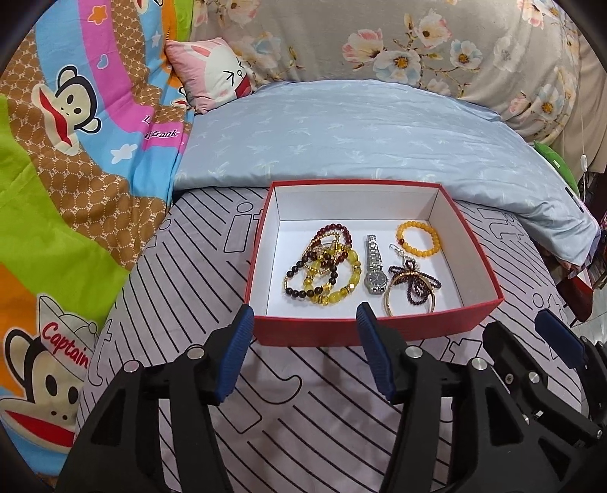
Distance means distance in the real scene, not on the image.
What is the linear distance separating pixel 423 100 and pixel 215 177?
2.868 ft

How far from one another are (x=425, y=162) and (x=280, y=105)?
0.498 meters

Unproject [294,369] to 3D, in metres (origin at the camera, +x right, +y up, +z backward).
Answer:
(-0.008, -0.112, -0.190)

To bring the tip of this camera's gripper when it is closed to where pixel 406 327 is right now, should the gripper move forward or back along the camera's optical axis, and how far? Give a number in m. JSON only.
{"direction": "forward", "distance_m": 0.036}

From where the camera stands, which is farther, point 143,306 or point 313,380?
point 143,306

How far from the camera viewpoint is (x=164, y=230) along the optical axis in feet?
1.084

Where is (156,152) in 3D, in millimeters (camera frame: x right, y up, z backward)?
(-311, 199, -394)

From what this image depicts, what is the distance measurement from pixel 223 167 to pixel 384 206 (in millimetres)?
275

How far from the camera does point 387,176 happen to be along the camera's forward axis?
336 mm

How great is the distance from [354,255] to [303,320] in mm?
128

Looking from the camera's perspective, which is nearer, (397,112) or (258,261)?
(258,261)

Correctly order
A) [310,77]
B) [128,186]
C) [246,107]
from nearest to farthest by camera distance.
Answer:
[128,186] < [246,107] < [310,77]

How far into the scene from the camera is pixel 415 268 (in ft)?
0.835

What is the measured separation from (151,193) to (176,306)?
243 millimetres

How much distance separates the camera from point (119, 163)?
1.072 feet

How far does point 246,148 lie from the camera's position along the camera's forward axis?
0.423 metres

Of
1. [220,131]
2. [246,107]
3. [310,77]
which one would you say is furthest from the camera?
[310,77]

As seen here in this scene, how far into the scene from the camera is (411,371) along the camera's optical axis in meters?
0.063

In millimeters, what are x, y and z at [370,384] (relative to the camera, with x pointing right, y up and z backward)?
(59, -123, -176)

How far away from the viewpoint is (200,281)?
0.261 m

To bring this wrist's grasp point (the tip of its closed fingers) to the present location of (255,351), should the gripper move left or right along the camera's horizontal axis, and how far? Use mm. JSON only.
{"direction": "left", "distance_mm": 46}

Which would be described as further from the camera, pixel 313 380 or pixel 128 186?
pixel 128 186

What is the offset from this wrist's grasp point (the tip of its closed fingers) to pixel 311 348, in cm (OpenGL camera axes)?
(0.7, -6.1, -7.3)

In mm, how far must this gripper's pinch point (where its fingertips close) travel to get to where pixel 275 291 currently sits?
123

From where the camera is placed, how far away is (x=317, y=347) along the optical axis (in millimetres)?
203

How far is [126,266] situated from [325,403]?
14.60 inches

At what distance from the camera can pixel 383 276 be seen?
245 millimetres
